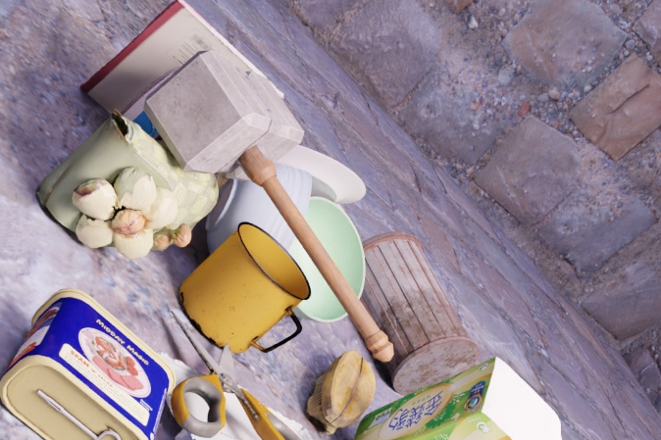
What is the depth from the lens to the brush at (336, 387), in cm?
100.1
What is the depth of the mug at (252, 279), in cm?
89.9
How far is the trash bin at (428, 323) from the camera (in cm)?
124.5
